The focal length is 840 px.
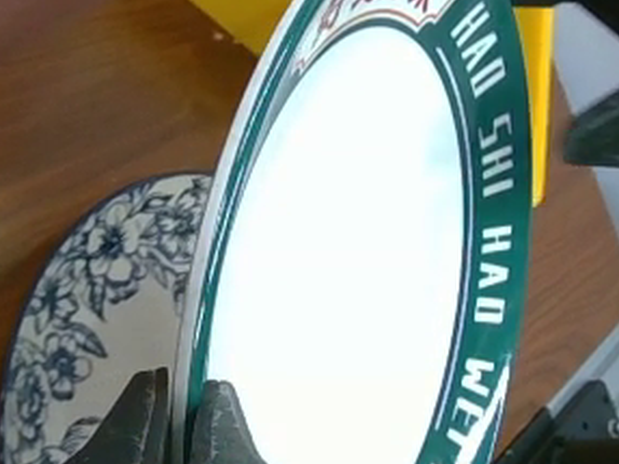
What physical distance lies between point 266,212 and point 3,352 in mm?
161

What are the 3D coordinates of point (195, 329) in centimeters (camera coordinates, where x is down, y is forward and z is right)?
(1.5, 13.0, -1.8)

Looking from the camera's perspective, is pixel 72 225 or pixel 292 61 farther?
pixel 72 225

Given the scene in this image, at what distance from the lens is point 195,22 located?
1.348 feet

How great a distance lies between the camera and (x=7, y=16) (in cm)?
33.2

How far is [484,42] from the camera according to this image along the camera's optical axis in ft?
0.816

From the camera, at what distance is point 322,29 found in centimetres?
17.2

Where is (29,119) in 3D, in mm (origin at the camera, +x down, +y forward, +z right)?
(-45, 329, -112)

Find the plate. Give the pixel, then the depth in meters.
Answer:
[380, 251], 0.241 meters

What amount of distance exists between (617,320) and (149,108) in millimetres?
459

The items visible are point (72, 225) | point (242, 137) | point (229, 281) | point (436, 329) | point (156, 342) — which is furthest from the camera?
point (156, 342)

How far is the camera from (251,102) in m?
0.138

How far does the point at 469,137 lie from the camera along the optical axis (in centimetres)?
26.9

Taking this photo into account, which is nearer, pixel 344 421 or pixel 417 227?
pixel 344 421

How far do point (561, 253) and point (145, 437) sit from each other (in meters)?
0.574

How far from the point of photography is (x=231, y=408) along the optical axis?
12.2 centimetres

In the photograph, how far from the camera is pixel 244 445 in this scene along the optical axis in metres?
0.107

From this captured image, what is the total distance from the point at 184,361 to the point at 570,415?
19.51 inches
